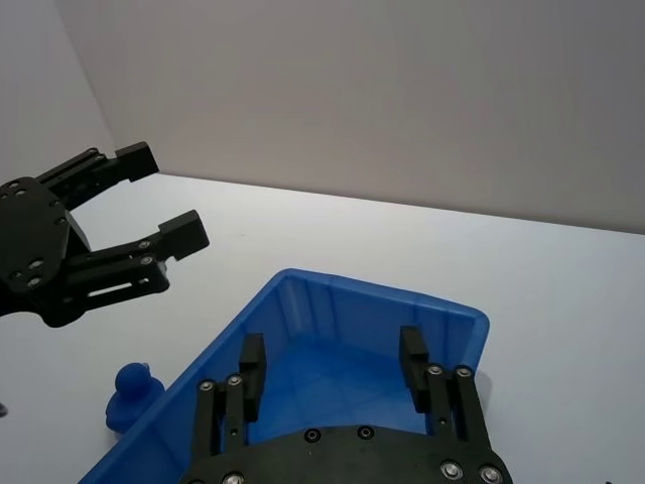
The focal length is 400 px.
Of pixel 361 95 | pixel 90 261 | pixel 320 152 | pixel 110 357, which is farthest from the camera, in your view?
pixel 320 152

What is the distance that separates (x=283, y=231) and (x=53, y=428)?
32.2 cm

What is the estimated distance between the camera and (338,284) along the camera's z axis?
0.32 meters

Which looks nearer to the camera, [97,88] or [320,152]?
[320,152]

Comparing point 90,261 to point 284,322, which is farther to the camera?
point 284,322

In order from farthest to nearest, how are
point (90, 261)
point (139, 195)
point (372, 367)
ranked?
point (139, 195), point (372, 367), point (90, 261)

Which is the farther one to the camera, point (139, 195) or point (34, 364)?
point (139, 195)

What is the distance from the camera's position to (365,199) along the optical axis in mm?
588

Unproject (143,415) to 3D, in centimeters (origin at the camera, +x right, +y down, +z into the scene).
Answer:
(-11.1, 10.9, 24.8)

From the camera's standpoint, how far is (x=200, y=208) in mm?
632

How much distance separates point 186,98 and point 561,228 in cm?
57.5

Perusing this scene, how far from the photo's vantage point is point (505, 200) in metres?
0.49

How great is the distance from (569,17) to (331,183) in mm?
343

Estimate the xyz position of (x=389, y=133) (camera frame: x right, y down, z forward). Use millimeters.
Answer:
(89, -141, 513)

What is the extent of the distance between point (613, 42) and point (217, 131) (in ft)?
1.74

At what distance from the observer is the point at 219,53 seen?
0.57 metres

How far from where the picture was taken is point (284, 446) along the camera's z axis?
4.29 inches

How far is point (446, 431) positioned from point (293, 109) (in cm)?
50.7

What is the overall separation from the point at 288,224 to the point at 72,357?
297mm

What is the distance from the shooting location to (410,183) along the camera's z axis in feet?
1.77

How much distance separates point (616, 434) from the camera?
10.49 inches

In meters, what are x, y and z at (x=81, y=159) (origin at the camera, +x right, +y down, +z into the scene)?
(-0.132, -0.046, 0.217)

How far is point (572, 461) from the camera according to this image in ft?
0.84
